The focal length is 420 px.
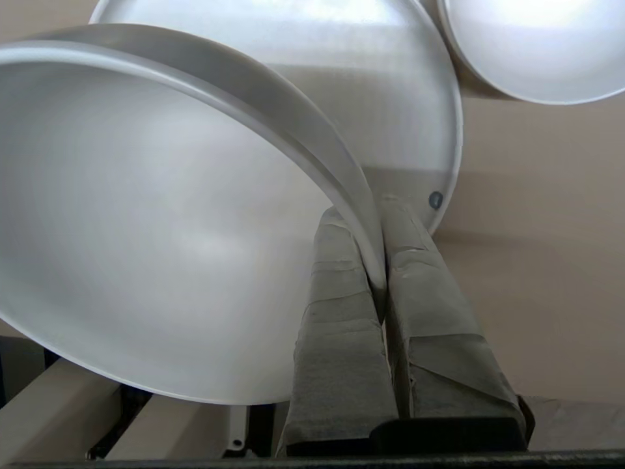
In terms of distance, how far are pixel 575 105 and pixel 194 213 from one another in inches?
9.21

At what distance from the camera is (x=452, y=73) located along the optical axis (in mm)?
239

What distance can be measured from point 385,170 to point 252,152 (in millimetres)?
144

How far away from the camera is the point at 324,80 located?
0.264 m

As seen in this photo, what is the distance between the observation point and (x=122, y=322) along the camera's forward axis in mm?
162

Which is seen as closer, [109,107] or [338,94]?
[109,107]

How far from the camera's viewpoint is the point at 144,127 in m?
0.146

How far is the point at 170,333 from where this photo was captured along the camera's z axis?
0.165 meters

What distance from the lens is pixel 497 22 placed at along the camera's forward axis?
0.197m

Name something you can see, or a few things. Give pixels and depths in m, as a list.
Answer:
- bowl [114,215]: 0.159 m
- plate [374,98]: 0.263 m

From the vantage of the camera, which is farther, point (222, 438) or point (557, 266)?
point (222, 438)

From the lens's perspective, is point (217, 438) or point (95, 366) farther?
point (217, 438)

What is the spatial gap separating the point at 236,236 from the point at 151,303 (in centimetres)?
4.1

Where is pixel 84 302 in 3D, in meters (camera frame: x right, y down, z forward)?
(-0.083, 0.025, 0.157)

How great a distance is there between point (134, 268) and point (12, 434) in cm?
27.9

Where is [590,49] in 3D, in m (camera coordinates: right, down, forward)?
(0.135, -0.090, 0.195)

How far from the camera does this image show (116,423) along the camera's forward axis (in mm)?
532

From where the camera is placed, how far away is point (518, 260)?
0.299 meters
